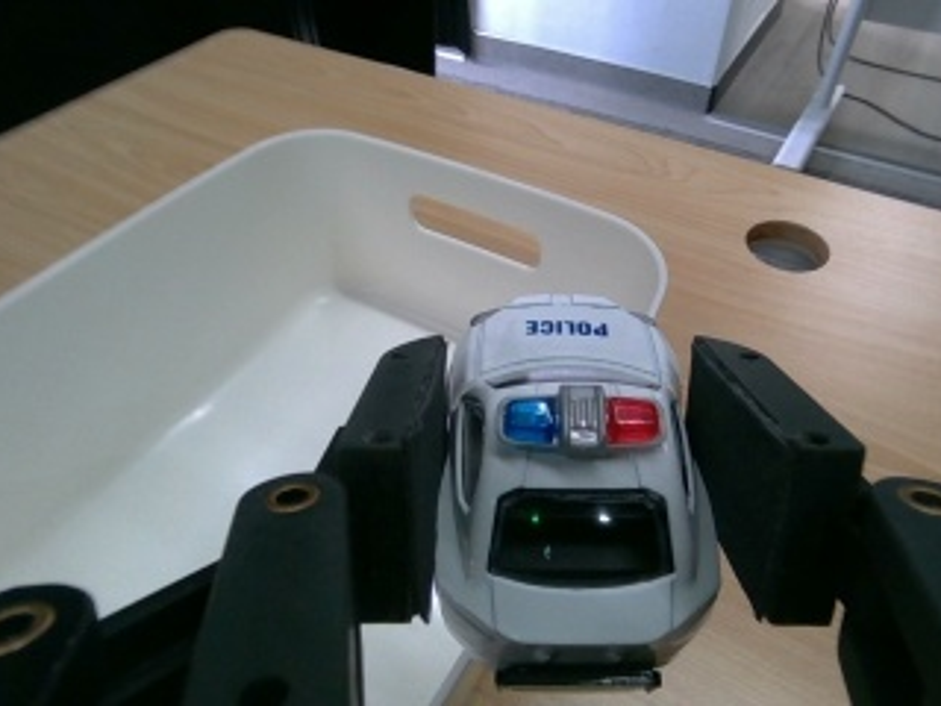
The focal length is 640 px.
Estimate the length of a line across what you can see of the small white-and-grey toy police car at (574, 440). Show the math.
Physical span: about 5.0 cm
Endpoints: (572, 298), (579, 665)
Span in the image = sqrt((579 - 572)^2 + (665 - 298)^2) = 367 px
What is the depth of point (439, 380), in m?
0.088
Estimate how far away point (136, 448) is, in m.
0.280
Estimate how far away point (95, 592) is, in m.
0.244
